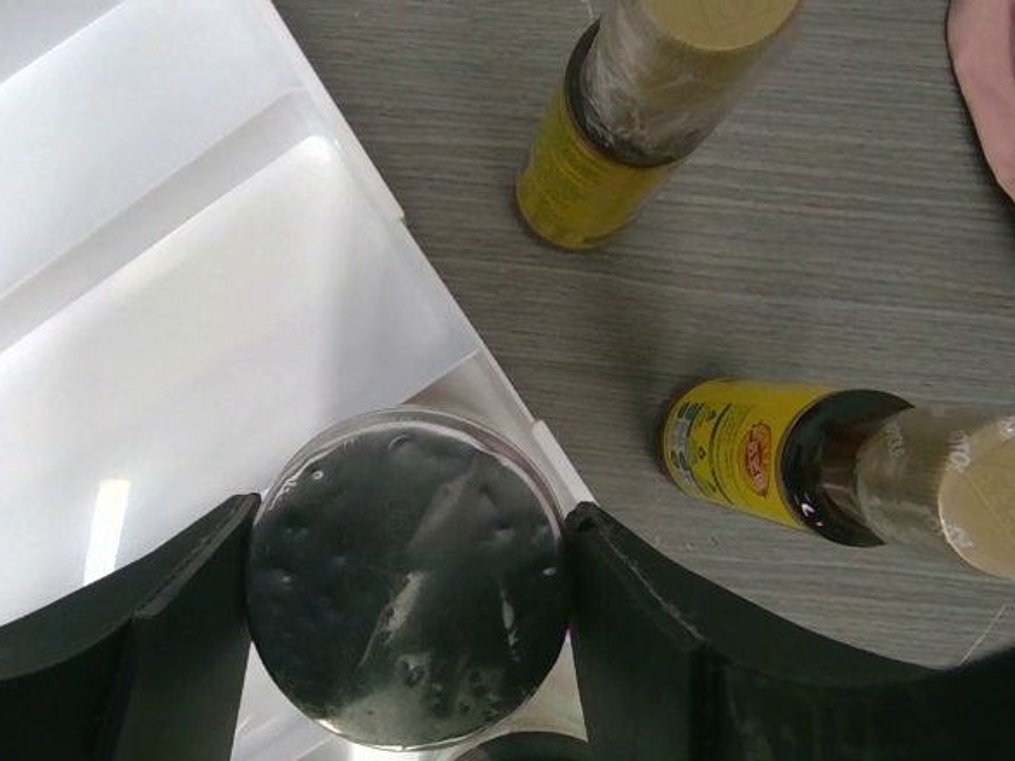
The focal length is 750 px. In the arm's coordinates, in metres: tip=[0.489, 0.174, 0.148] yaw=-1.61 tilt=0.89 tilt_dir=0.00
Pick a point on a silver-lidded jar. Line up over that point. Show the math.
Silver-lidded jar: pixel (408, 583)
Spot straight below the gripper: (407, 514)
Error right in the image: about 0.002 m
Error up in the image: about -0.008 m
Image right, in the arm's axes = (cos(yaw), sin(yaw)) = (cos(-1.61), sin(-1.61)) = (-0.039, -0.999)
Image up, in the arm's axes = (-sin(yaw), cos(yaw)) = (0.999, -0.039)
Move = error right * image right + error up * image up = 0.002 * (-0.039, -0.999) + (-0.008) * (0.999, -0.039) = (-0.008, -0.002) m
Target = tip + move = (0.489, 0.174) + (-0.008, -0.002) = (0.481, 0.172) m
Distance to move = sqrt((-0.008)^2 + (-0.002)^2) = 0.008 m
Already lined up (within 0.02 m)? 0.008 < 0.02, so yes
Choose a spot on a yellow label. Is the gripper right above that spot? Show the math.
Yellow label: pixel (730, 422)
Spot straight below the gripper: (407, 514)
Error right in the image: about 0.086 m
Error up in the image: about 0.019 m
Image right, in the arm's axes = (cos(yaw), sin(yaw)) = (cos(-1.61), sin(-1.61)) = (-0.039, -0.999)
Image up, in the arm's axes = (-sin(yaw), cos(yaw)) = (0.999, -0.039)
Move = error right * image right + error up * image up = 0.086 * (-0.039, -0.999) + 0.019 * (0.999, -0.039) = (0.016, -0.087) m
Target = tip + move = (0.489, 0.174) + (0.016, -0.087) = (0.505, 0.087) m
Distance to move = sqrt(0.016^2 + (-0.087)^2) = 0.088 m
Lined up (within 0.02 m)? 0.088 >= 0.02, so no
